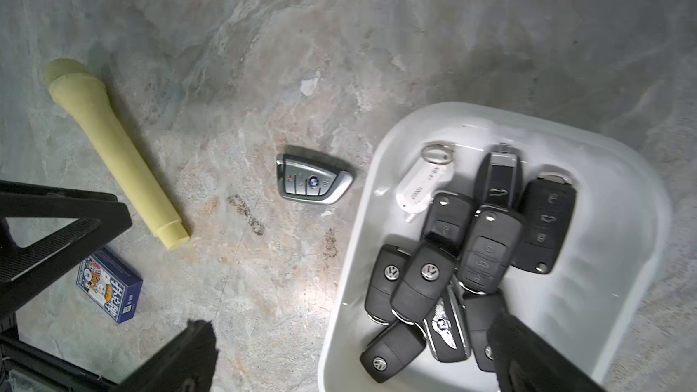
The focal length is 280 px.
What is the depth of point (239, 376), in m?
0.310
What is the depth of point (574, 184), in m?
0.209
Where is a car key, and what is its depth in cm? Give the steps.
Position in the image: (392, 350)
Edge pixels: (368, 372), (417, 327)
Size in pixels = √((417 − 368)² + (372 − 327)²) = 67 px
Physical size ≈ 6.3 cm
Depth = focal length × physical size / size in pixels = 280 × 6.3 / 67 = 26.3 cm
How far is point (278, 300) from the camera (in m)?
0.291
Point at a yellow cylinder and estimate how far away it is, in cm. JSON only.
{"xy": [76, 88], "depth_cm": 29.9}
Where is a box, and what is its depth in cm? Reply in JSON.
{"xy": [106, 279], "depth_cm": 35.1}
